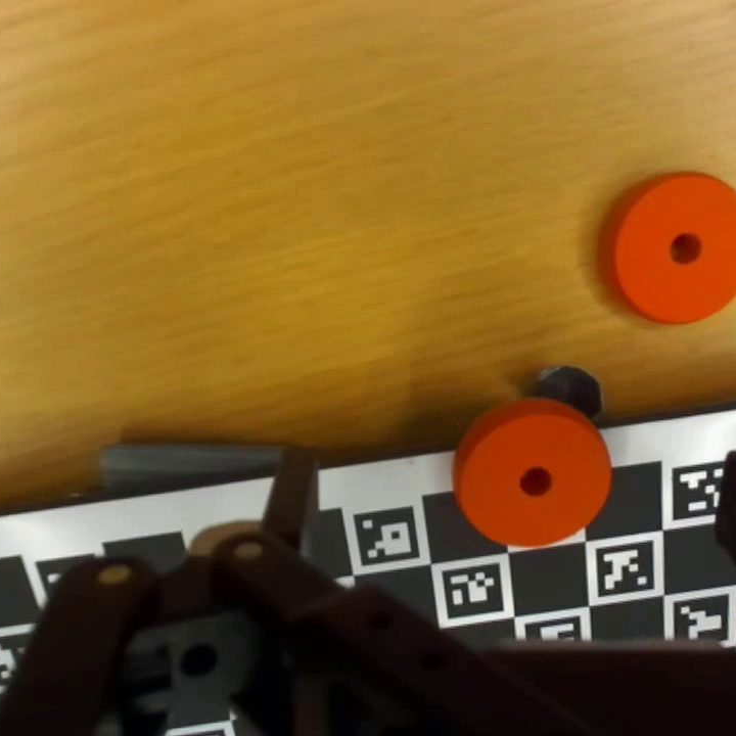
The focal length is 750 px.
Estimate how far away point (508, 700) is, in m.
0.08
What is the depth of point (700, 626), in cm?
20.3
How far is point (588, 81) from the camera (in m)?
0.18
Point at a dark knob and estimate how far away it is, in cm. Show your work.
Pixel: (571, 385)
Opposite edges: (538, 375), (603, 400)
Size in the image = sqrt((603 - 538)^2 + (400 - 375)^2) = 70 px
Actual size: about 1.8 cm
Depth = focal length * actual size / size in the image = 750 * 1.8 / 70 = 19.3 cm
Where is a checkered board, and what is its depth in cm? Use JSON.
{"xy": [50, 526], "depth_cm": 18.4}
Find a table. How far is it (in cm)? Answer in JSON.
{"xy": [31, 257], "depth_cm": 18.7}
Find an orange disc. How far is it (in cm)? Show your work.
Pixel: (531, 451)
Opposite edges: (460, 508), (602, 437)
Size in the image = sqrt((602 - 460)^2 + (508 - 437)^2) = 159 px
Actual size: about 3.7 cm
Depth = focal length * actual size / size in the image = 750 * 3.7 / 159 = 17.5 cm
